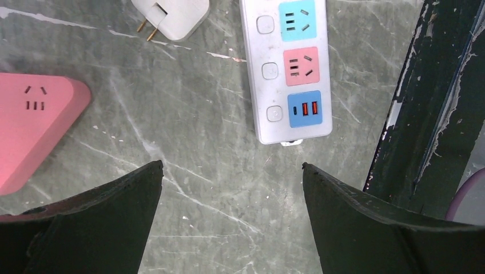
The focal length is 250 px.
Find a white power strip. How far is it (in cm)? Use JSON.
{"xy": [285, 25], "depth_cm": 23.0}
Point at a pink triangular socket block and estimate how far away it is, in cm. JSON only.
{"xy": [44, 101], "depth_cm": 22.5}
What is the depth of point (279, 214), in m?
0.306
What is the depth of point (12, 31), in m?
0.240
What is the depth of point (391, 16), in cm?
26.4
